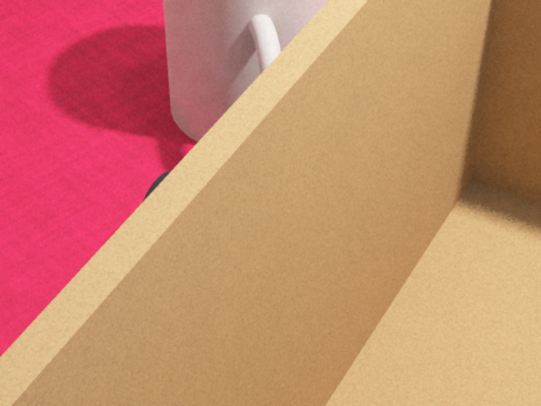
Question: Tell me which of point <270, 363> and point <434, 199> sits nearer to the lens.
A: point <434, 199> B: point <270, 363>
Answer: B: point <270, 363>

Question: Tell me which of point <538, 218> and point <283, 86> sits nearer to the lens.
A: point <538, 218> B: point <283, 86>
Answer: B: point <283, 86>

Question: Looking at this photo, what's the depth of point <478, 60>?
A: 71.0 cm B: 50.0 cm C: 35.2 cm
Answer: B: 50.0 cm

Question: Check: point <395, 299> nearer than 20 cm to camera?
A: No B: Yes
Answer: A: No

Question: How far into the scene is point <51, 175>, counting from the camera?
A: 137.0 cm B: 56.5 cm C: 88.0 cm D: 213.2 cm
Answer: B: 56.5 cm

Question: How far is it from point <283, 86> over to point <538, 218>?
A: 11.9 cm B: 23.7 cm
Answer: B: 23.7 cm

